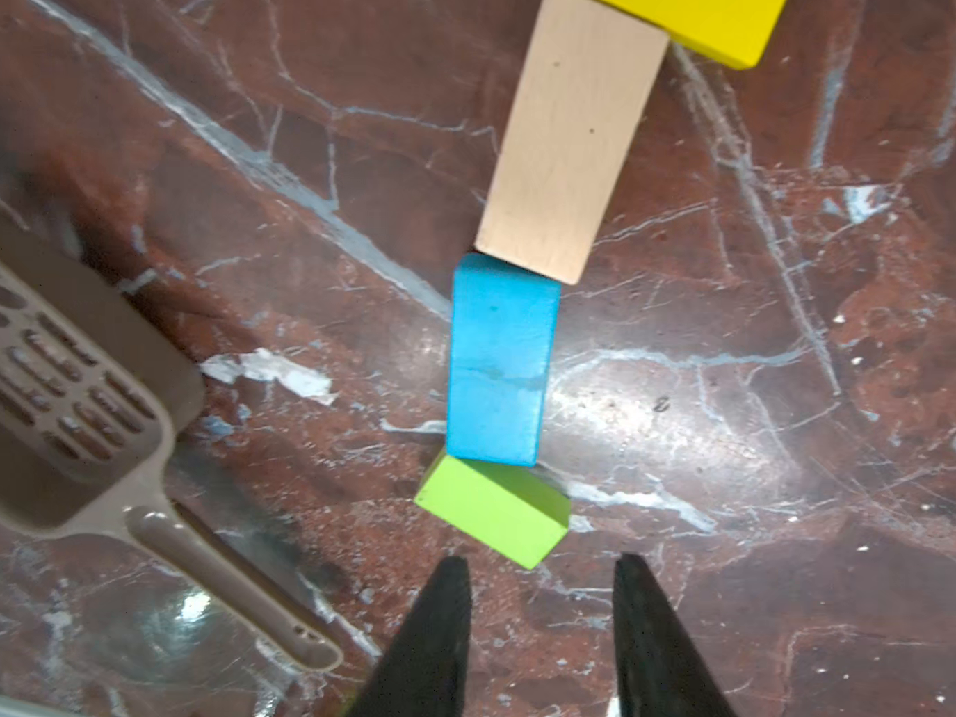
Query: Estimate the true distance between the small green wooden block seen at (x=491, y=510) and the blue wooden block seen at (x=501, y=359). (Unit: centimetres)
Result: Just about 5.6cm.
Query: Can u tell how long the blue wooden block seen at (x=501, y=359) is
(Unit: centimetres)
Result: 6.1cm, roughly.
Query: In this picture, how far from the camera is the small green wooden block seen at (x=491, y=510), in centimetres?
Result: Estimated at 16.0cm.
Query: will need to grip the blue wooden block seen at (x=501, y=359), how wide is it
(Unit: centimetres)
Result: It measures about 2.9cm.
